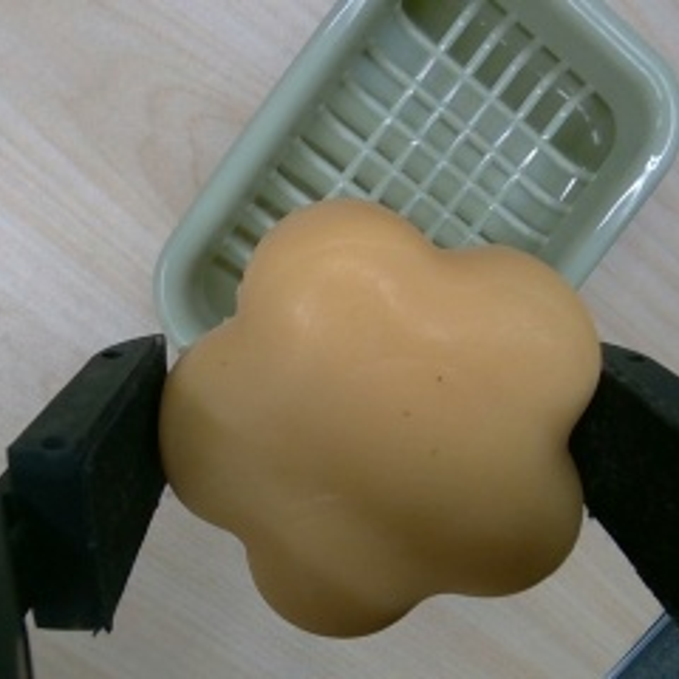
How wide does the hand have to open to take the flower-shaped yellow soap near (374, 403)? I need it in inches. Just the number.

2

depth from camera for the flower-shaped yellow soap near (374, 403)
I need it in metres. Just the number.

0.07

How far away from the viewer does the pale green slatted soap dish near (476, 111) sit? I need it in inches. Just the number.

6

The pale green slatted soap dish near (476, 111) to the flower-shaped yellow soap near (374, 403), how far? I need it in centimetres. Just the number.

12

